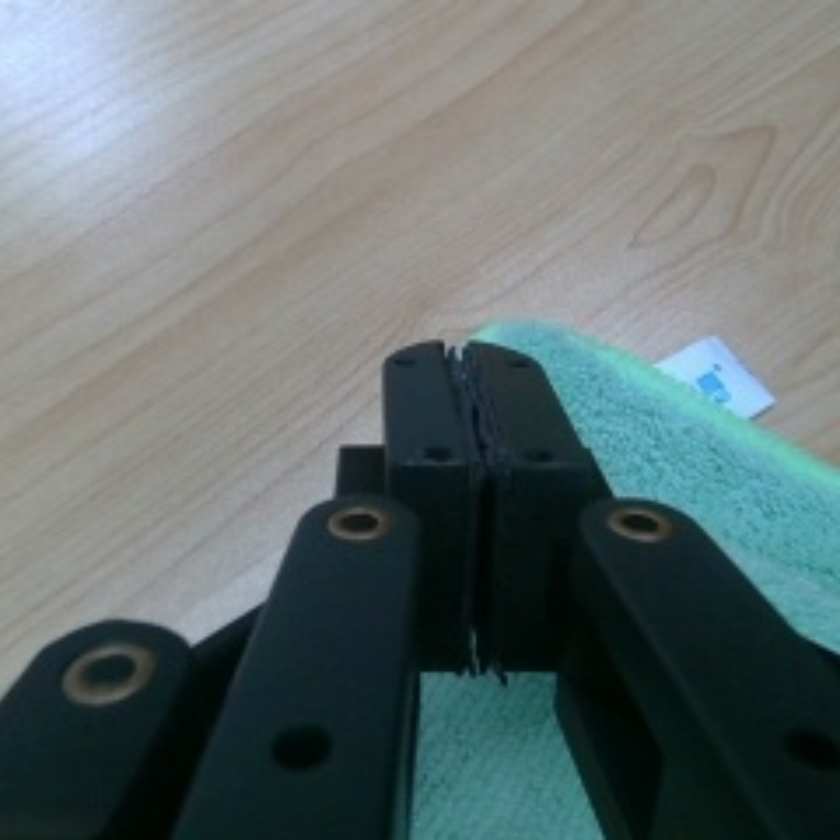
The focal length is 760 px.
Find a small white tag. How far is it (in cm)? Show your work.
Position in the image: (701, 365)
Edge pixels: (684, 351), (771, 403)
Size in pixels = √((771 − 684)² + (403 − 351)²) = 101 px
True size ≈ 2.2 cm
Distance = focal length × true size / size in pixels = 760 × 2.2 / 101 = 16.6 cm
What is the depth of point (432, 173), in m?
0.192
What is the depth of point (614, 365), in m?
0.159
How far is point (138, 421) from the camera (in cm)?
15.9
